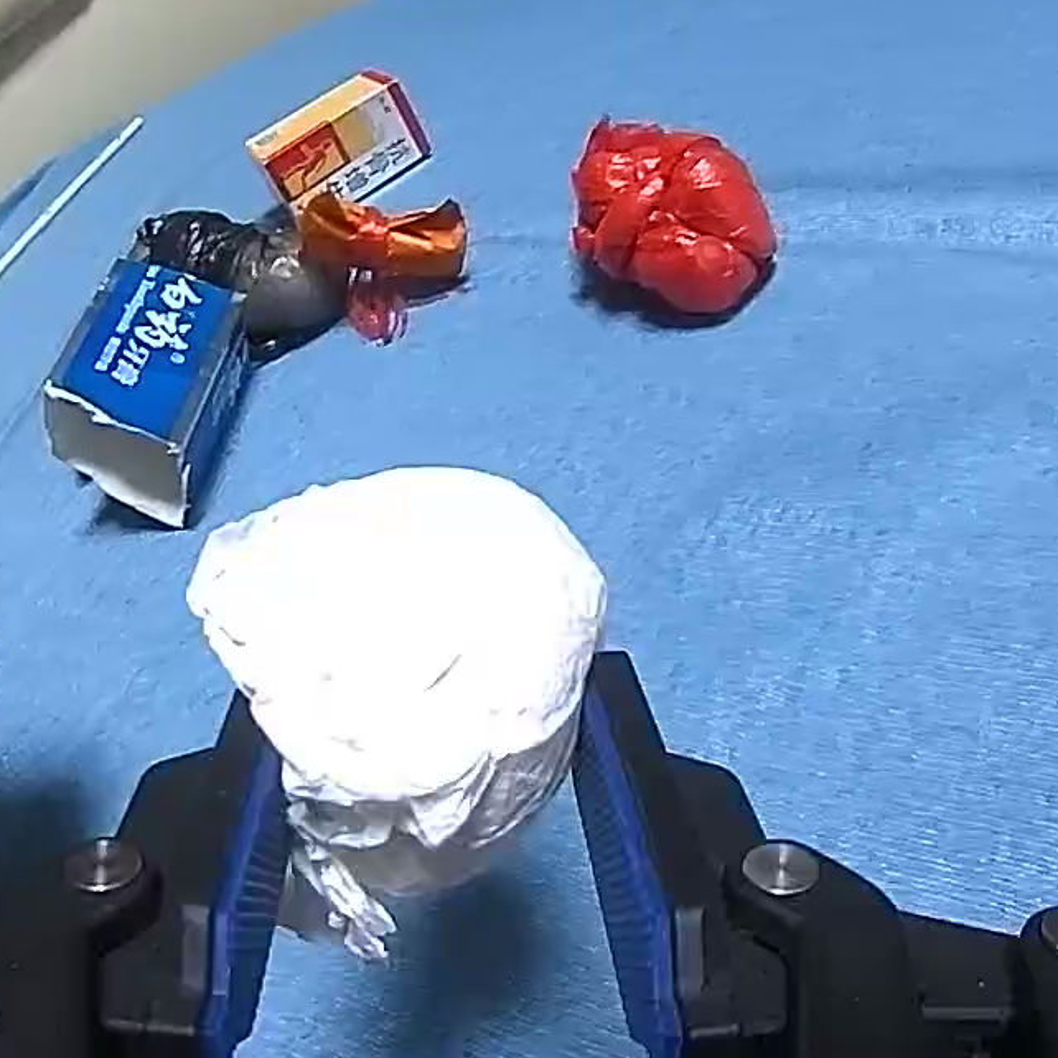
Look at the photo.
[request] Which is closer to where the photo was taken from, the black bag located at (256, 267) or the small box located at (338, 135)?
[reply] The black bag.
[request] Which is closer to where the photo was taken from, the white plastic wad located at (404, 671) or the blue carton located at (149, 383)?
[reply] The white plastic wad.
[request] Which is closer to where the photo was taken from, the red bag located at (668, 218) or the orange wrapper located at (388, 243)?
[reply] The red bag.
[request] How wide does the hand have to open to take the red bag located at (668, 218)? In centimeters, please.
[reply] 7.2 cm.
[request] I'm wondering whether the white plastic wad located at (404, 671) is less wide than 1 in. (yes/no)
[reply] No.
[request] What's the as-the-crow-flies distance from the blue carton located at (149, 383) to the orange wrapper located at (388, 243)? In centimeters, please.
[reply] 11.1 cm.
